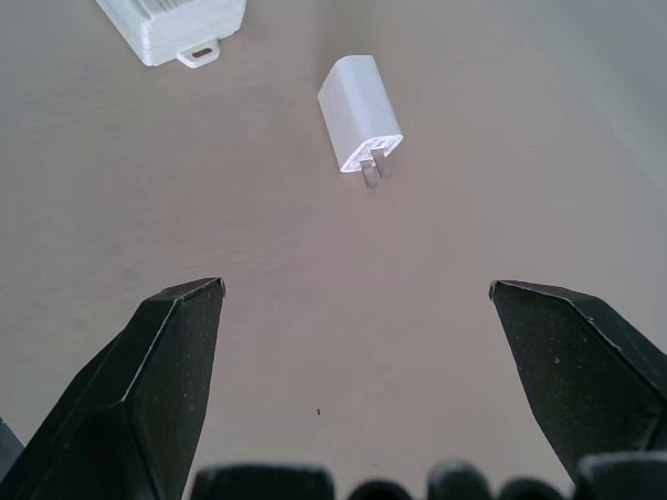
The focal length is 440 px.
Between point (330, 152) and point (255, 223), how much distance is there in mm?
65

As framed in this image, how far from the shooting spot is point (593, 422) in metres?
0.070

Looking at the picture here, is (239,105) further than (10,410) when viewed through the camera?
Yes

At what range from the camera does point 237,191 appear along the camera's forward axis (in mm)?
229

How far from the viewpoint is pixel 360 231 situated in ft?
0.824

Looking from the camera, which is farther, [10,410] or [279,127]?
[279,127]

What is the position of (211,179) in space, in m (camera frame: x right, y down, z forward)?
(-0.063, -0.037, 0.224)

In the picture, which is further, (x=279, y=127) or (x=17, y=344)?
(x=279, y=127)

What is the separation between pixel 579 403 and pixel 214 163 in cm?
19.9

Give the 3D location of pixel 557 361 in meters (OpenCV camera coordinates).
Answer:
(0.040, 0.020, 0.079)

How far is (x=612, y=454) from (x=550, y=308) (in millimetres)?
25

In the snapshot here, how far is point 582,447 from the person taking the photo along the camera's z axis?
0.240ft

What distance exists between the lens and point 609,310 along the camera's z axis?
0.073m

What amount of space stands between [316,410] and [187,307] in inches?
5.78

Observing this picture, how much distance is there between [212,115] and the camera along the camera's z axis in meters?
0.233

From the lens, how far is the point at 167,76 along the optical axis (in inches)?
8.91

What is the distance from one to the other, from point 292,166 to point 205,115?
0.053 meters

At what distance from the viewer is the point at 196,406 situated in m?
0.082

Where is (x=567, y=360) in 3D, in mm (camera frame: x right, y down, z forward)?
(40, 19, 76)

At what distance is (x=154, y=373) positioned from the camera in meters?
0.064

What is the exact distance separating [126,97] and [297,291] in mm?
131
